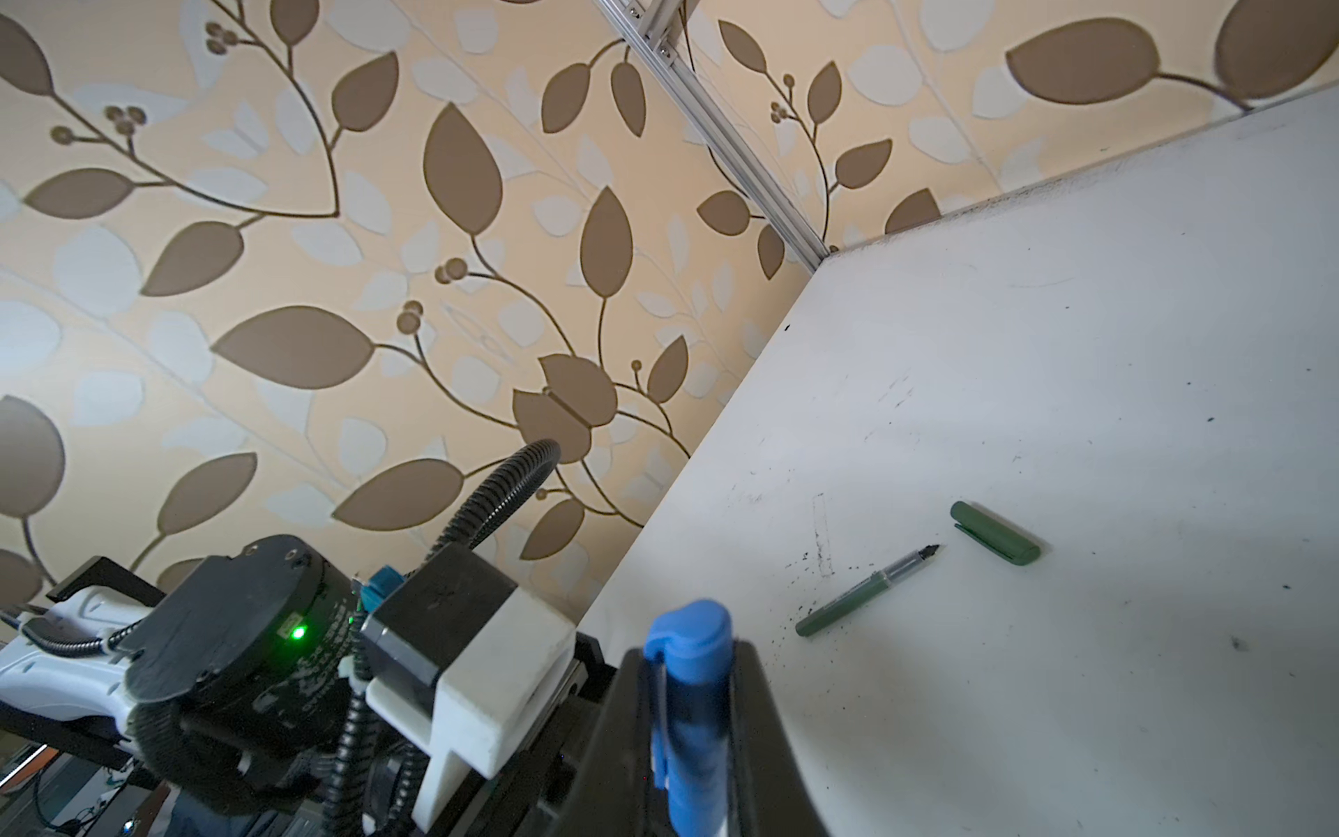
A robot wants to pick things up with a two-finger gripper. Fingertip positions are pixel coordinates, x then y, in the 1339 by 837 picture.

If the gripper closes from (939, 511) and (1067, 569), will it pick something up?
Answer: Yes

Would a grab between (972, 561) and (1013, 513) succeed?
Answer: Yes

